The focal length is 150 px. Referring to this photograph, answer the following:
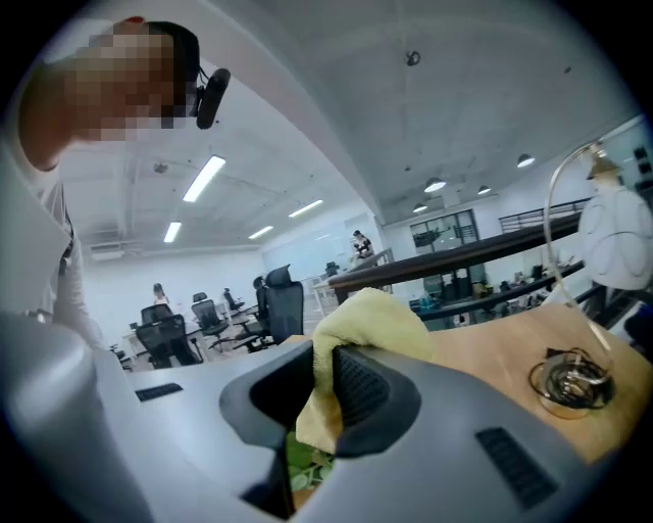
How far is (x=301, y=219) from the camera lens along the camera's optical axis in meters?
5.652

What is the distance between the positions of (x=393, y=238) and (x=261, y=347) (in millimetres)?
6512

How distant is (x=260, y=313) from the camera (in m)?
1.900

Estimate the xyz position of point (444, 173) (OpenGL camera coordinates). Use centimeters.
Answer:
(441.6, 344.2, -445.7)

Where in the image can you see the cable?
(569,381)

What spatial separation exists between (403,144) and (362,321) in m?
4.632

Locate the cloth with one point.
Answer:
[369,319]

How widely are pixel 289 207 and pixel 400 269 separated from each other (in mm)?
5467

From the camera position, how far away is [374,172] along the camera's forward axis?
410.2 cm

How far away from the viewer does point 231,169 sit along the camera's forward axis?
2701 mm

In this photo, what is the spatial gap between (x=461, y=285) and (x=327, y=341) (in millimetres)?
8301

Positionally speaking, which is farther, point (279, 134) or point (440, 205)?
point (440, 205)

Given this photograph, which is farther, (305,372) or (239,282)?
(239,282)

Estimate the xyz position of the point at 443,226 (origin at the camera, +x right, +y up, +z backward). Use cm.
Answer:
(495.8, 164.2, -554.9)

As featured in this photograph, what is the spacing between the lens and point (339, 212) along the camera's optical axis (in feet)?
16.975

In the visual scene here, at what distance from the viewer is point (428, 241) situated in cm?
595.4

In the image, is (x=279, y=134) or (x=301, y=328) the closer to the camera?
(x=301, y=328)

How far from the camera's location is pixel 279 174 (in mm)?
3506

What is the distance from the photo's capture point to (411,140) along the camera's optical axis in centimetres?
288.5
